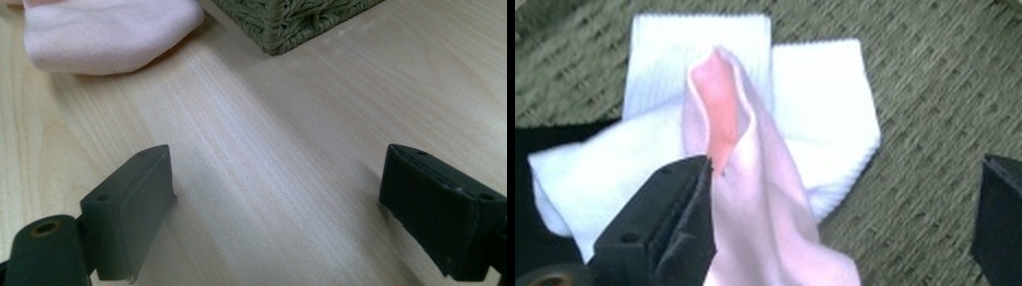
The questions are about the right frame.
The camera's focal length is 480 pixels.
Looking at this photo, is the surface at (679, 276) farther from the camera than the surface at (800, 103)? No.
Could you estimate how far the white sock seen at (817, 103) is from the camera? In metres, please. 0.24 metres.
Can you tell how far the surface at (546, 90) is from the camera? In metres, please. 0.24 metres.
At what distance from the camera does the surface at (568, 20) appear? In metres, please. 0.25 metres.
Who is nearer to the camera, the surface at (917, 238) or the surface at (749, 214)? The surface at (749, 214).
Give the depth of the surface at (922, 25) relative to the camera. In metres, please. 0.27 metres.
